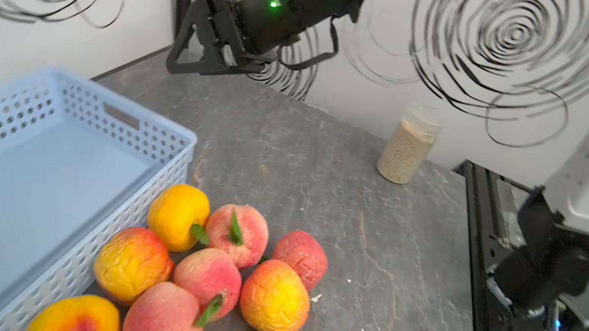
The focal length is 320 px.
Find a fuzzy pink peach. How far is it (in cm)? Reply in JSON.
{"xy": [207, 273], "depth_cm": 30.6}
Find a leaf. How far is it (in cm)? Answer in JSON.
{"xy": [213, 309], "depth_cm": 30.0}
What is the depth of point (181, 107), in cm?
61.1
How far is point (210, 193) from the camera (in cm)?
46.9
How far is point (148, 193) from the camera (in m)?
0.35
